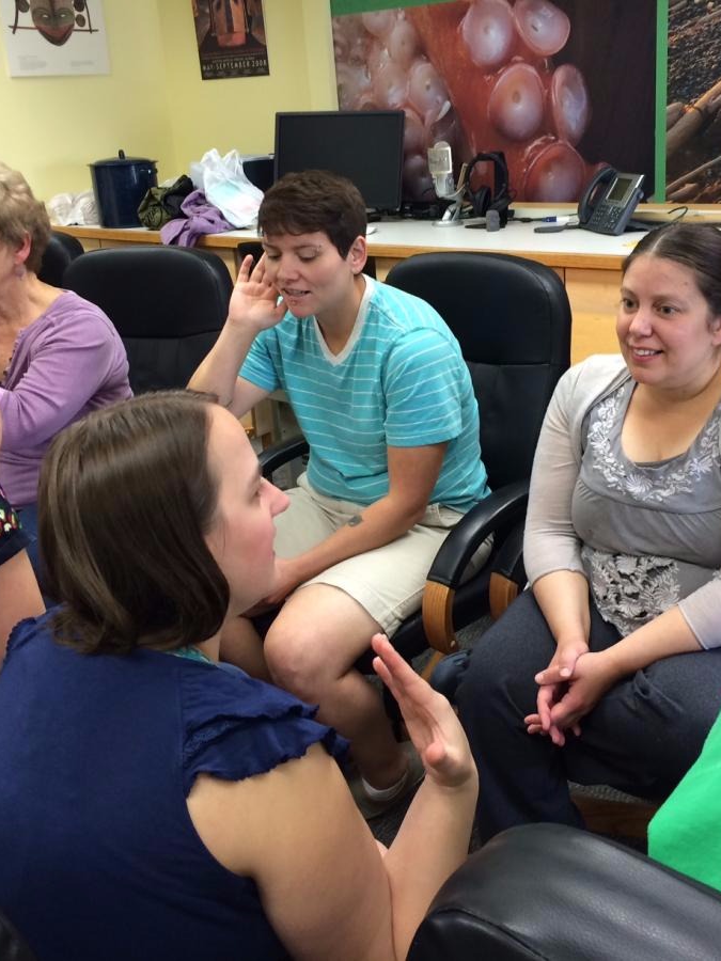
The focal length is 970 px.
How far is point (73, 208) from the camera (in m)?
4.312
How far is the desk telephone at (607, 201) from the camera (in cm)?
345.1
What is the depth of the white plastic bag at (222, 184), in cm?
400.4
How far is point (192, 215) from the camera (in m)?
3.875
